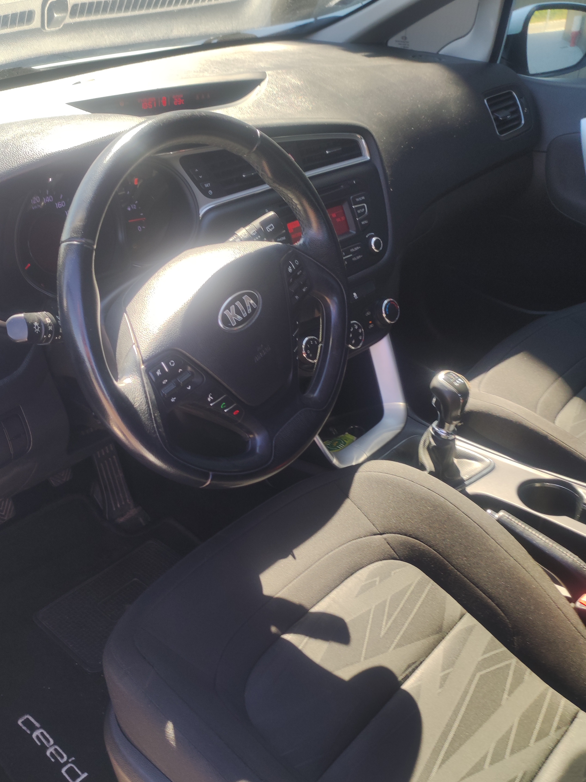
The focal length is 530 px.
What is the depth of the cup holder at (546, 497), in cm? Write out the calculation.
Opposite edges: (517, 491), (583, 501)
Actual size ≈ 10.3 cm
Size in the image = √((583 − 517)² + (501 − 491)²) = 67 px
Depth = focal length × actual size / size in the image = 530 × 10.3 / 67 = 81.5 cm
